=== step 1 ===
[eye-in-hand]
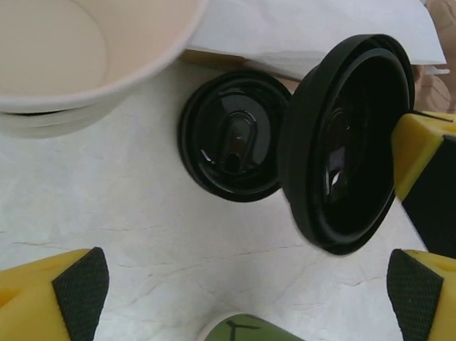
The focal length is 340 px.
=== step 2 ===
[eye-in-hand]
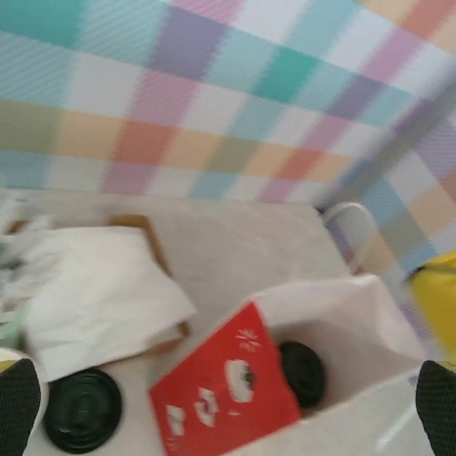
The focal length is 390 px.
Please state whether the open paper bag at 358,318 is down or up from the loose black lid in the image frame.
Up
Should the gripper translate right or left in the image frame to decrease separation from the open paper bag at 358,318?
Right
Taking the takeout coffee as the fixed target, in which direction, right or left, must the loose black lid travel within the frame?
Right
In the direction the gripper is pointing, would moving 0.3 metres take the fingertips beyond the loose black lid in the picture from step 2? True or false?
True
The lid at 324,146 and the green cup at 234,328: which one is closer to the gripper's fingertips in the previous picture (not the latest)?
The lid
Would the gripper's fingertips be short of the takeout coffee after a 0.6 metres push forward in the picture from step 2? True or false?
False
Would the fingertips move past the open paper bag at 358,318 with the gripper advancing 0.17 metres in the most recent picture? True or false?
False
